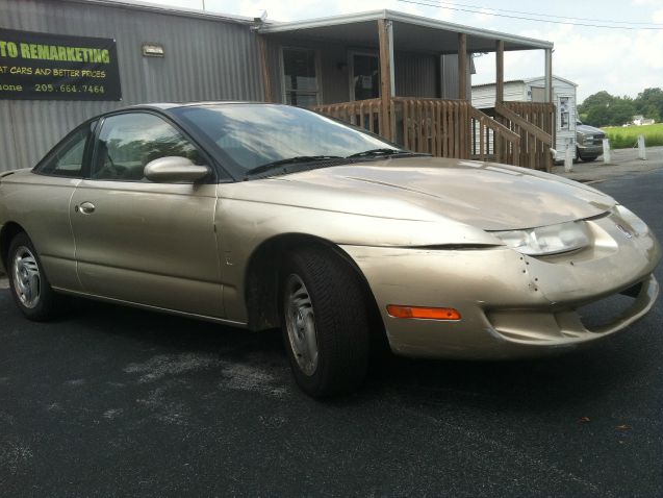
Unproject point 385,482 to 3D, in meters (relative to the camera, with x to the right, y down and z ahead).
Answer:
(0.19, 0.83, 2.31)

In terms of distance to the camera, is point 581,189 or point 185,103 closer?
point 581,189

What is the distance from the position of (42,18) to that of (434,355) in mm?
8100

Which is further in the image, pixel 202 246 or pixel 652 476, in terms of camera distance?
pixel 202 246

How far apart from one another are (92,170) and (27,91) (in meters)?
5.21

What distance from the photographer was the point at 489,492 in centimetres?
221

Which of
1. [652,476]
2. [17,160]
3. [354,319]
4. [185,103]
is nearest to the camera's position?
[652,476]

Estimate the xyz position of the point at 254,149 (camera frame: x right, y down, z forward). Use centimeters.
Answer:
(-42, -55, 358)

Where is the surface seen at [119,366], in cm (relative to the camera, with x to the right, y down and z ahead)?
(-122, 67, 374)

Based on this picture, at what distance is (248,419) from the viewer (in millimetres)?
2922

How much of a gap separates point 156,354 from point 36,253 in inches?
54.7

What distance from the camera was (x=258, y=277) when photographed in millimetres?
3272

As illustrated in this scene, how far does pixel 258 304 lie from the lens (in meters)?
3.31

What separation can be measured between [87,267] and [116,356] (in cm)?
64

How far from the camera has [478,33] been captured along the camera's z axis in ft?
42.4

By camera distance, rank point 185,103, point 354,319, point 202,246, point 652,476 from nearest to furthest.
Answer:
1. point 652,476
2. point 354,319
3. point 202,246
4. point 185,103

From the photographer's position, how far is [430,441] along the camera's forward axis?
2.59 m

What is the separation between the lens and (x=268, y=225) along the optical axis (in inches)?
121

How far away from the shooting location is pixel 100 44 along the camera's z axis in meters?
9.28

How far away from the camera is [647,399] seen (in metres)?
2.80

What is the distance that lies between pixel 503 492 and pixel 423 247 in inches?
37.1

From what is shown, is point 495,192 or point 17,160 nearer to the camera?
point 495,192

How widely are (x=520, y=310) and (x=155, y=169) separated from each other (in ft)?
6.27
